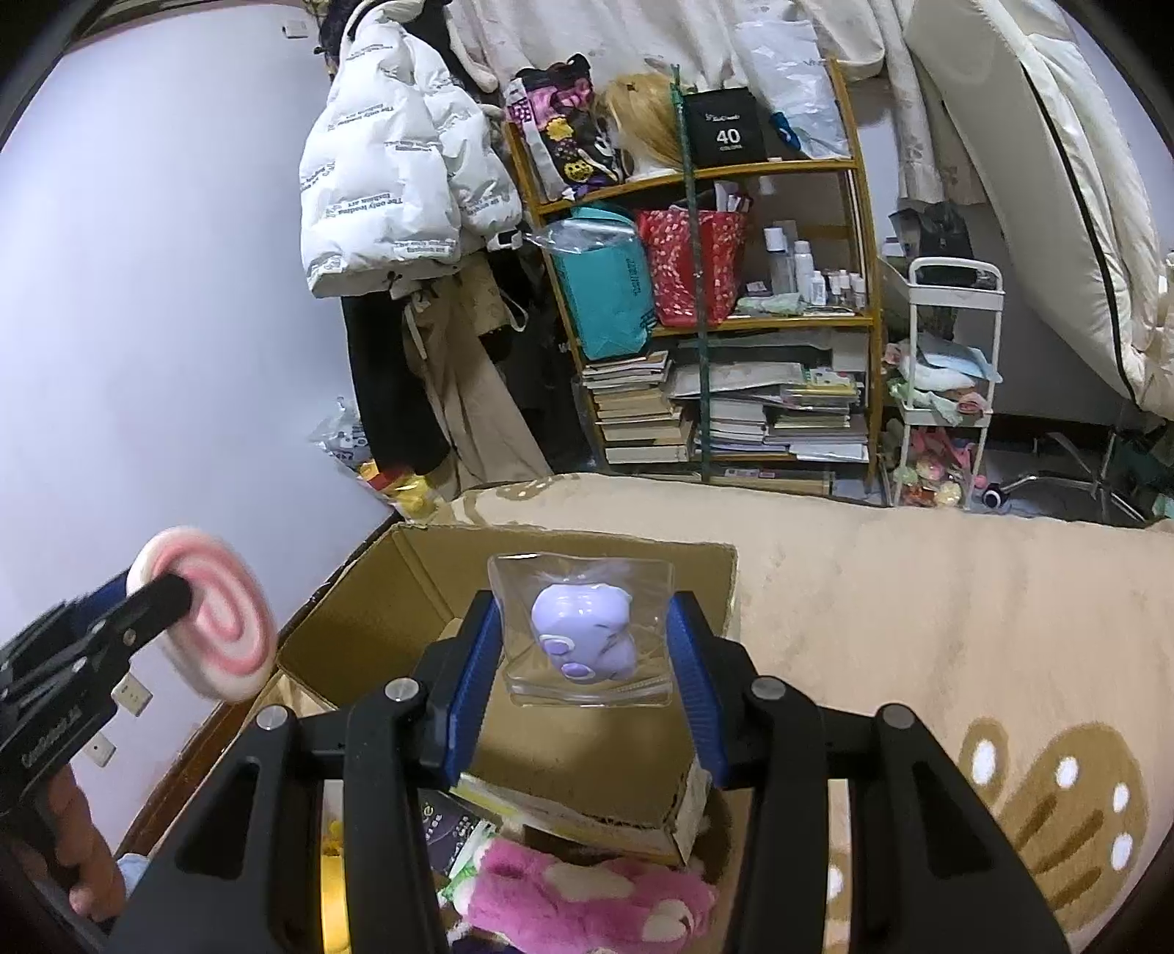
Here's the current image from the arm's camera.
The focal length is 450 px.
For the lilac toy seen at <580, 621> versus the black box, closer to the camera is the lilac toy.
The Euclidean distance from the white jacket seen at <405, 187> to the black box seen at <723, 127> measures 0.59m.
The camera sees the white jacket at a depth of 0.59m.
